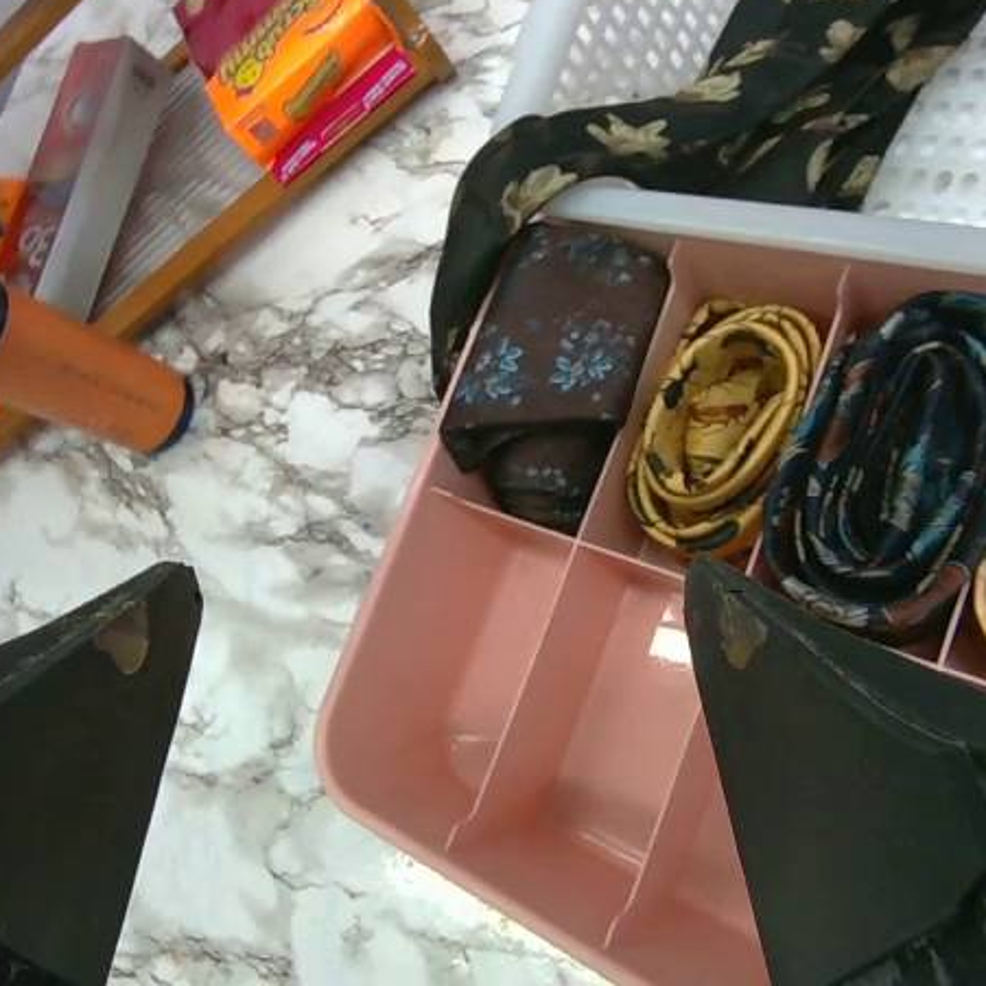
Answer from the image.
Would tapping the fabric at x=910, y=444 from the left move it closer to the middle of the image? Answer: no
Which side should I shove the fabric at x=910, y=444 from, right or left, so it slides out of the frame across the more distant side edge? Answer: right
